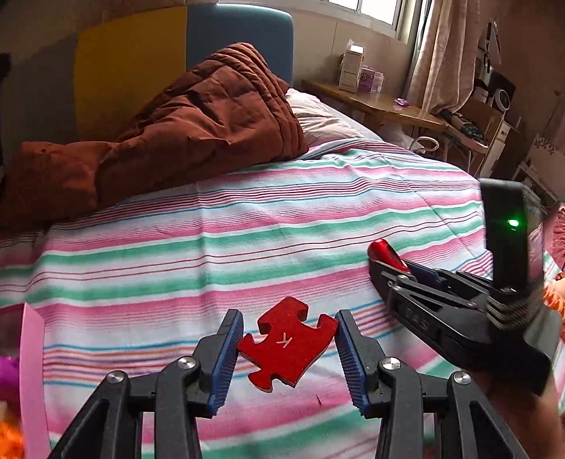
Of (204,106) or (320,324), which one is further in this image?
(204,106)

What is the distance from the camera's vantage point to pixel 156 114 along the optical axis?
13.11 inches

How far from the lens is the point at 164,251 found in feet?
0.70

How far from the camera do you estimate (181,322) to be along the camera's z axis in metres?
0.16

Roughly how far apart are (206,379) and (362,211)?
0.897 feet

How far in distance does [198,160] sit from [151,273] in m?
0.15

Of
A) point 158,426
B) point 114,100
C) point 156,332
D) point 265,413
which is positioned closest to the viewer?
point 158,426

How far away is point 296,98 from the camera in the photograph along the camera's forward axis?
21.55 inches

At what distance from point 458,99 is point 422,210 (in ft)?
4.94

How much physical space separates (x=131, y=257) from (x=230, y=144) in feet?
0.60

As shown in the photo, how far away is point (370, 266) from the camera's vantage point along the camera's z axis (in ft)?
0.74

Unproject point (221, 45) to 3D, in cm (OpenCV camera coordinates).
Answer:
(-19.5, -59.6, 61.6)

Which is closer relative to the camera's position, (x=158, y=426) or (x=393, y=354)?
(x=158, y=426)

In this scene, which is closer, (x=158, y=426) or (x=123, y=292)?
(x=158, y=426)

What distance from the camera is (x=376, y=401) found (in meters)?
0.06

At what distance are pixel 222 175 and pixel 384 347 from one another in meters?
0.28

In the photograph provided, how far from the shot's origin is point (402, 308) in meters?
0.14

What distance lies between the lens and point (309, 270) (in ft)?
0.72

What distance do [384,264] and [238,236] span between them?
140 millimetres

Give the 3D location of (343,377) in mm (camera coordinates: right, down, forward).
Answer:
(42, 102, 147)

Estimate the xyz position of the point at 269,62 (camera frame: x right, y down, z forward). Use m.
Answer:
(-0.047, -0.576, 0.714)

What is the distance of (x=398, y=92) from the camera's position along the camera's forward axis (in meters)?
1.29

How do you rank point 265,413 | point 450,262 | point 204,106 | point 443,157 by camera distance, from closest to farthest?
point 265,413 < point 450,262 < point 204,106 < point 443,157
